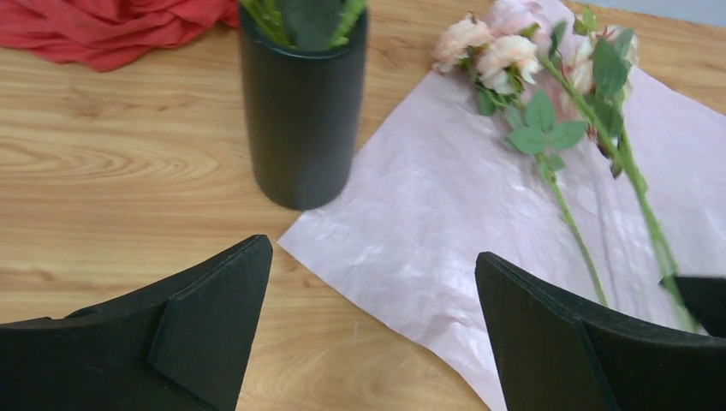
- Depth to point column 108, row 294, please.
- 32.3 cm
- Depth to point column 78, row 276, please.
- 32.3 cm
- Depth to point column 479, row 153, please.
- 44.0 cm
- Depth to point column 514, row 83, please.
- 44.2 cm
